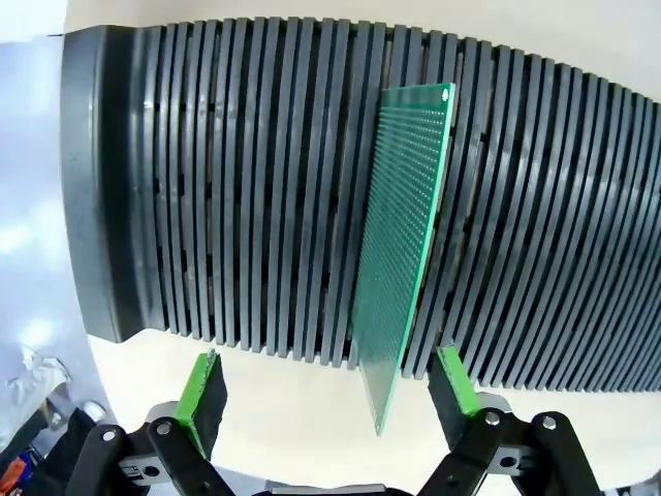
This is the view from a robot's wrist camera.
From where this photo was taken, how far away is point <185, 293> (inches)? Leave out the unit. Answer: 8.0
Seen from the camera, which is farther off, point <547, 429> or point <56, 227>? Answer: point <56, 227>
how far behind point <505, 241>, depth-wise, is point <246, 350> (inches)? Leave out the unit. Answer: 2.5
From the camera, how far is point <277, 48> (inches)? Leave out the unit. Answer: 5.9
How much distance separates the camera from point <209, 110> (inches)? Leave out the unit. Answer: 6.5
